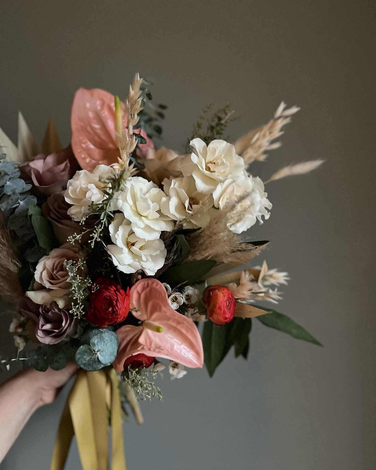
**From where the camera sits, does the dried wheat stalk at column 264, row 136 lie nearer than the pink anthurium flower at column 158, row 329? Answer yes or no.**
No.

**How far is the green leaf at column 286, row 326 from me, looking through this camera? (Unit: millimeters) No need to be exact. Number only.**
708

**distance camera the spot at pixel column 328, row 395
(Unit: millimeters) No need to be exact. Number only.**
821

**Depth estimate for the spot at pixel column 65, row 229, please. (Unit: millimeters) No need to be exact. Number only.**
593

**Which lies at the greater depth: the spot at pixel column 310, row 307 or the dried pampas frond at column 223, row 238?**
spot at pixel column 310, row 307

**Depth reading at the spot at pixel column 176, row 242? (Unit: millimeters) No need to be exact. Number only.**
582

